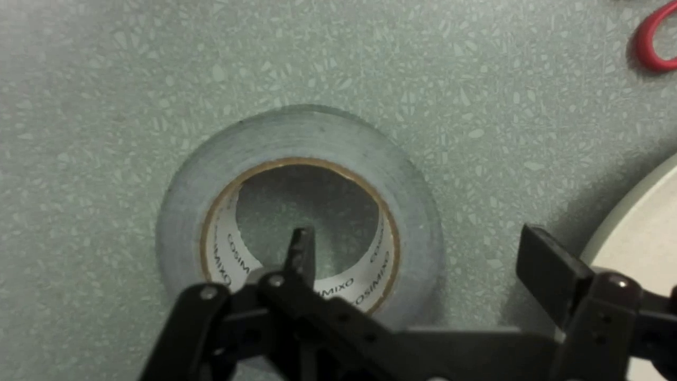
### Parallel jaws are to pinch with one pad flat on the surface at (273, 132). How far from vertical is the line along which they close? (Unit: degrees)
15

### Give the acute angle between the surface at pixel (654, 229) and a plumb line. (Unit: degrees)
84

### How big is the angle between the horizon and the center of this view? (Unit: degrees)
75

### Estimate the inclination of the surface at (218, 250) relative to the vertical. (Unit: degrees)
2

